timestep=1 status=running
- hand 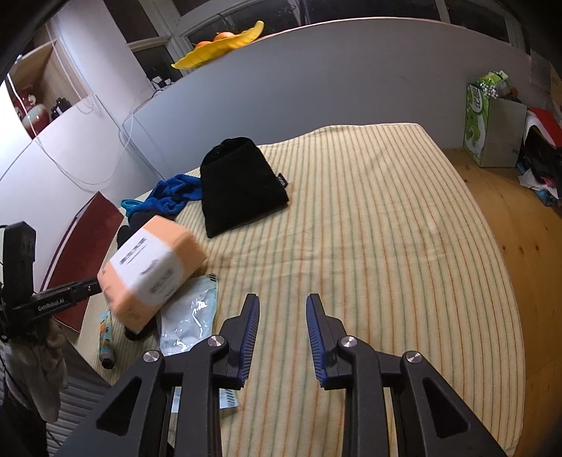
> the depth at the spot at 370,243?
17.6 centimeters.
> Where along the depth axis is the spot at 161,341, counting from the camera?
15.8 centimeters.
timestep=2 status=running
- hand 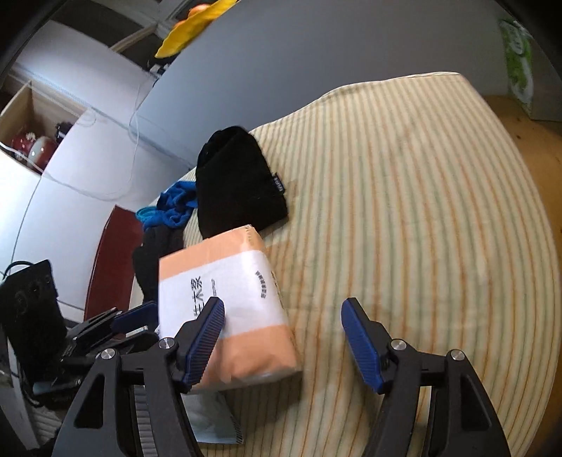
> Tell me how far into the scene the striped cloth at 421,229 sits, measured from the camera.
11.6 centimeters.
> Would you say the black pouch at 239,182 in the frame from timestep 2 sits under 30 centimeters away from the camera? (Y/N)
Y.
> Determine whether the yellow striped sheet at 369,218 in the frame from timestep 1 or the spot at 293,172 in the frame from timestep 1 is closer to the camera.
The yellow striped sheet at 369,218 in the frame from timestep 1.
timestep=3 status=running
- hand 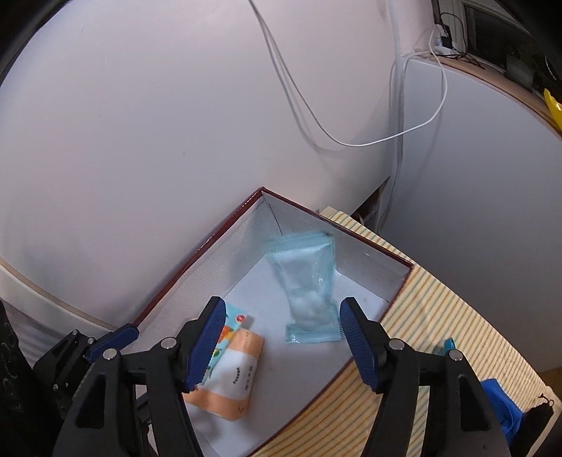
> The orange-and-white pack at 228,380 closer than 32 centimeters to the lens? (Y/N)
Y.
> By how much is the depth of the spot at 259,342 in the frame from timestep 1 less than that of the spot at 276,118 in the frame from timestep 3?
4.5 centimeters.
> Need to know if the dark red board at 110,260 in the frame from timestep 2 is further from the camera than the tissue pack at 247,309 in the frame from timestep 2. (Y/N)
Y.
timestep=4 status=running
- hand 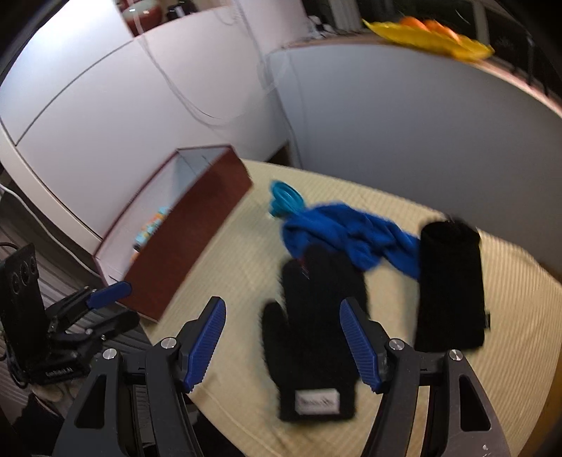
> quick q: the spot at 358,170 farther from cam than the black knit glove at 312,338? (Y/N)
Y.
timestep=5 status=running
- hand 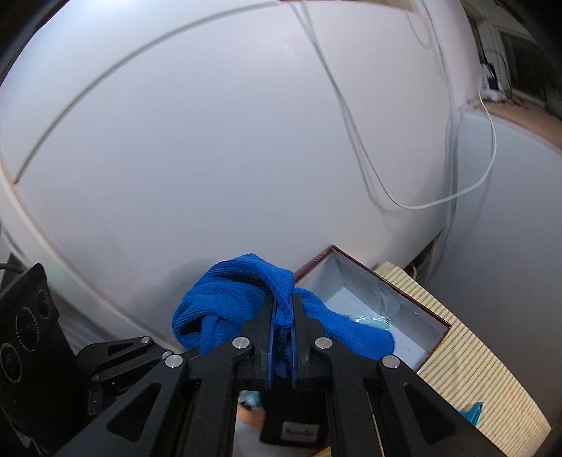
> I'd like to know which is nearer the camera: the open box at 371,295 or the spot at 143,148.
The spot at 143,148.
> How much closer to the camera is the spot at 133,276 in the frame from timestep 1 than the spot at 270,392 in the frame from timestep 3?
4.4 centimeters.
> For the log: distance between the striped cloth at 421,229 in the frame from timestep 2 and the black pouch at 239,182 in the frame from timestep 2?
16.9 centimeters.
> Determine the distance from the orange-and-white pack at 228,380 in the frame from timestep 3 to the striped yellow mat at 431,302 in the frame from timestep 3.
25.2 centimeters.
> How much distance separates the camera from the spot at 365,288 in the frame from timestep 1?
15.6 centimeters.
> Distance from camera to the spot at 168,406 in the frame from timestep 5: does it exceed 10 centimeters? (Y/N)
N.
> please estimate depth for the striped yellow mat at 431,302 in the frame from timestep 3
21.5 centimeters.
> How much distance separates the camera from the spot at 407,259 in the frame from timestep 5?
42.9 centimeters.
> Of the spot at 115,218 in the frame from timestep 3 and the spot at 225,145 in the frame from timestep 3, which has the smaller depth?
The spot at 115,218 in the frame from timestep 3.
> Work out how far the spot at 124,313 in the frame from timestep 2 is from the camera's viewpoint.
15.0 centimeters.
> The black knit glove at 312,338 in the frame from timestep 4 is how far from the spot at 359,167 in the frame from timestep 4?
56.9 centimeters.
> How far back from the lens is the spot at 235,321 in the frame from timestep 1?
9.0 centimeters.
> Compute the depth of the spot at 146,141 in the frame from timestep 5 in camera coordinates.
14.1 centimeters.
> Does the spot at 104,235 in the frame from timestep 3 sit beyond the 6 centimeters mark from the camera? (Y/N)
Y.
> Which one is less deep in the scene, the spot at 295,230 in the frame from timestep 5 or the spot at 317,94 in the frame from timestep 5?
The spot at 317,94 in the frame from timestep 5.
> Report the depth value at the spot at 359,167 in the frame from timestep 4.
61.8 centimeters.
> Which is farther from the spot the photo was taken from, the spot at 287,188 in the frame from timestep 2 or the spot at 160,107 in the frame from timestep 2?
The spot at 160,107 in the frame from timestep 2.
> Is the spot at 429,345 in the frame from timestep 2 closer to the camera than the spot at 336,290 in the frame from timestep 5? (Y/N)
Y.
